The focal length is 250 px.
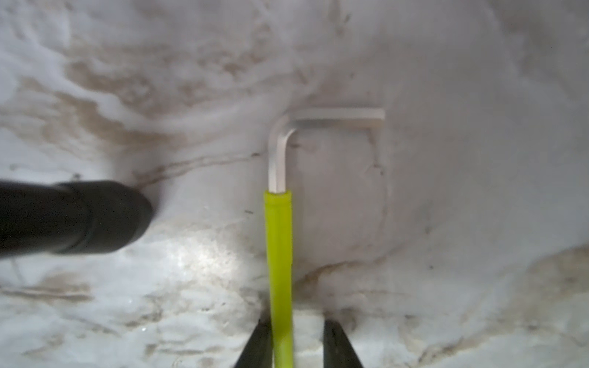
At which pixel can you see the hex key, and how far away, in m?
(279, 250), 0.077 m

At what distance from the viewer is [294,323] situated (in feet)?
0.303

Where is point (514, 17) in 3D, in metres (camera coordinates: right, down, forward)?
(0.056, -0.040, 0.064)

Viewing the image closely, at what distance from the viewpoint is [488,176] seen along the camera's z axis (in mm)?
75

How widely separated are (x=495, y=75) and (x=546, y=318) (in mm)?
87

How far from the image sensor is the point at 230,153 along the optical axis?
0.247 ft

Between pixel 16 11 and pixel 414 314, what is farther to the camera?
pixel 414 314

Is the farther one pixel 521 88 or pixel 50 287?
pixel 50 287

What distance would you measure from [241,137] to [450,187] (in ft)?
0.215

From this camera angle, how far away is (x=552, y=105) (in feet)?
0.227

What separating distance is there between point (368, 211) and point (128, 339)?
0.103m

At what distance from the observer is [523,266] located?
0.273ft

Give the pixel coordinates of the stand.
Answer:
(65, 216)

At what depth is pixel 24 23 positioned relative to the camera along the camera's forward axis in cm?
6.8

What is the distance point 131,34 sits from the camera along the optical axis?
0.068 m

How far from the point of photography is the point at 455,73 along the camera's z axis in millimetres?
68

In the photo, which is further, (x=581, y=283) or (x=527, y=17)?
(x=581, y=283)

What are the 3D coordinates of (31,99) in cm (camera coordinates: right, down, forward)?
(-7.4, -2.2, 7.3)

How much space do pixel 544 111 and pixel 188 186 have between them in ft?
0.349
